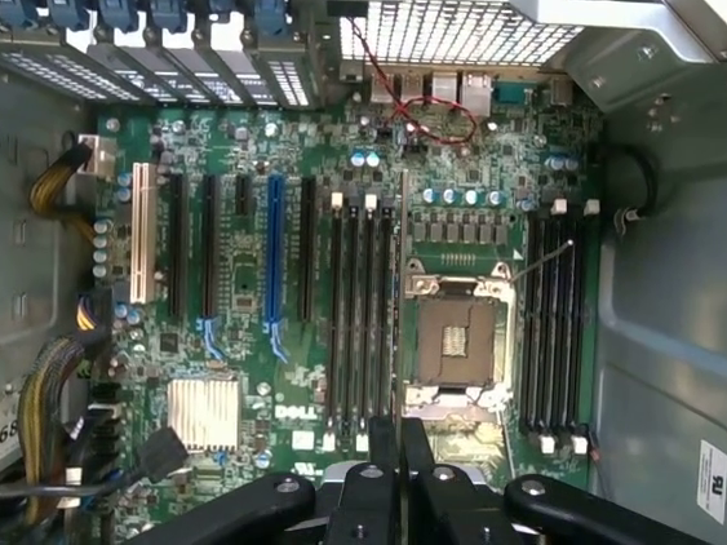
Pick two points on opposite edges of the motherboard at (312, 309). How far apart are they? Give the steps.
True size ≈ 30.5 cm
Edge pixels: (113, 323), (595, 291)
Apparent size = √((595 - 113)² + (323 - 291)²) = 483 px
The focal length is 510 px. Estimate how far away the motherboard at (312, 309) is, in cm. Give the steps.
Depth = focal length · true size / apparent size = 510 · 30.5 / 483 = 32.2 cm
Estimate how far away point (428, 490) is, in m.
0.095
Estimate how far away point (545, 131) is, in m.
0.324
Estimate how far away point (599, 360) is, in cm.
32.2
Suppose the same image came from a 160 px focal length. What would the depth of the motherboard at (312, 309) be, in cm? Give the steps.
Depth = focal length · true size / apparent size = 160 · 30.5 / 483 = 10.1 cm
